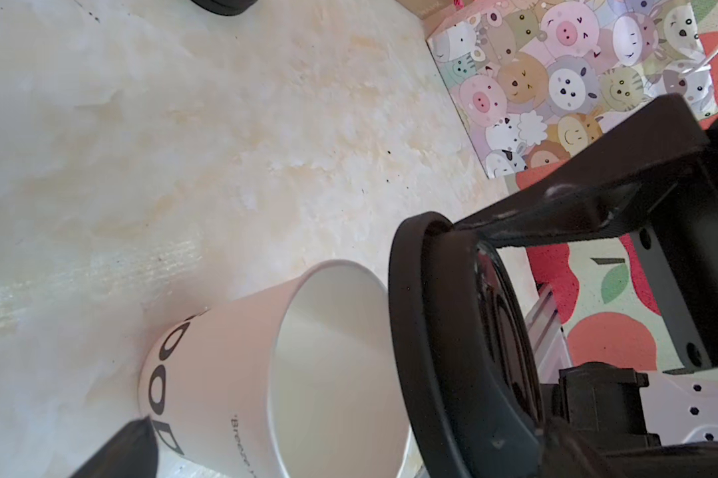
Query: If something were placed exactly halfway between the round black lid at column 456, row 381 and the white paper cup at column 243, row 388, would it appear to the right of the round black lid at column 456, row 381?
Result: no
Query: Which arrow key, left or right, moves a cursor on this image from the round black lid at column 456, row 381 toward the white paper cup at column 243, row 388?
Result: left
